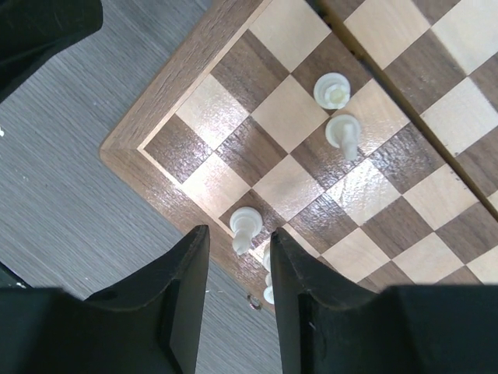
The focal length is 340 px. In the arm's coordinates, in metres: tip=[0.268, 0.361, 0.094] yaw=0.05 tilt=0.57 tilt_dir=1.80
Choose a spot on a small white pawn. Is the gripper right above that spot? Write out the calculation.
Small white pawn: at (247, 218)
Spot straight below the gripper: (249, 193)
Offset right in the picture ≈ -0.001 m
Offset up in the picture ≈ -0.014 m
Picture right, in the arm's axes = (cos(yaw), sin(yaw)) = (cos(0.05), sin(0.05)) = (0.999, 0.050)
Picture up, in the arm's axes = (-sin(yaw), cos(yaw)) = (-0.050, 0.999)
Move = offset right × picture right + offset up × picture up = -0.001 × (0.999, 0.050) + (-0.014) × (-0.050, 0.999) = (0.000, -0.014) m
New position = tip + move = (0.268, 0.361) + (0.000, -0.014) = (0.268, 0.347) m
Distance to move = √(0.000² + (-0.014)²) = 0.014 m
Lined up (within 0.02 m)? 0.014 < 0.02, so yes
